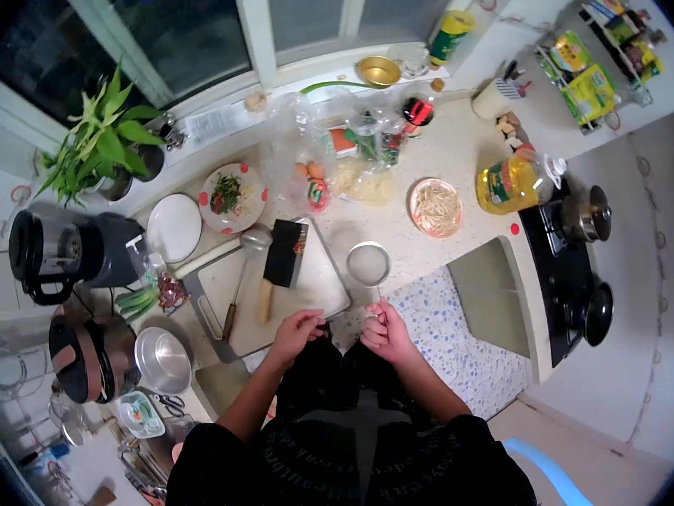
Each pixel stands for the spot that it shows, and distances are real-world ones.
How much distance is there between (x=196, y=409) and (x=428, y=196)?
100.8 centimetres

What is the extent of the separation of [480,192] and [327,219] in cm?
52.1

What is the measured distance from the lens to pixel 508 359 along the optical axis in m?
1.64

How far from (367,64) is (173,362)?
1.07 m

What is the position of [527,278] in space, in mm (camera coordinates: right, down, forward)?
(722, 101, 793)

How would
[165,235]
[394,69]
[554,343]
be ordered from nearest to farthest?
1. [394,69]
2. [165,235]
3. [554,343]

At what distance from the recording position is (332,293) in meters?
0.70

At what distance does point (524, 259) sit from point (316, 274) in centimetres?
76.9

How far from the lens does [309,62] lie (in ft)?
1.83

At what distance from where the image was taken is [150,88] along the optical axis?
413 millimetres

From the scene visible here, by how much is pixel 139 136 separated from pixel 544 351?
145.5 centimetres

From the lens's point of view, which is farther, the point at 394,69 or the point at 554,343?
the point at 554,343

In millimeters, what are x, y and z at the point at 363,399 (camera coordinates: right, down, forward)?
(45, 247, 390)

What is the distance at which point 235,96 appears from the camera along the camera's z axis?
0.56m

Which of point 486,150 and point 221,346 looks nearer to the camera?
point 221,346

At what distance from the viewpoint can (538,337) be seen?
0.79m

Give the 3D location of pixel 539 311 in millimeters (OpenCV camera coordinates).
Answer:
(810, 238, 788)

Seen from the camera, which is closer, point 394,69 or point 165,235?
point 394,69

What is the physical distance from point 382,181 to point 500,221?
473 millimetres

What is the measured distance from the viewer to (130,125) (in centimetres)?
29.4

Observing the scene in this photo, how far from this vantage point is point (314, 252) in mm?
722

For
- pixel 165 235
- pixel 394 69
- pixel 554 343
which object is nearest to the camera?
pixel 394 69

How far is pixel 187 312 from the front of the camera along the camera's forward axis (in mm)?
676
